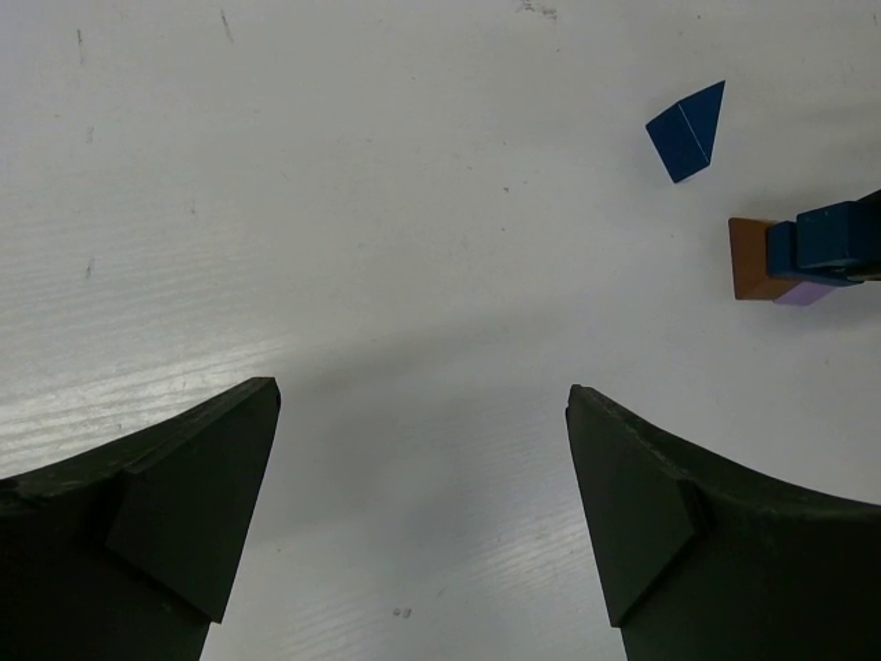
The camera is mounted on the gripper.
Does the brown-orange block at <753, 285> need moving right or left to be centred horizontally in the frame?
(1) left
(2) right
1
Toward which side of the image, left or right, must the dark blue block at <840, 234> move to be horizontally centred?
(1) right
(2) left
2
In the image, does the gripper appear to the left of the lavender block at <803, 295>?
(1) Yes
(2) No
1
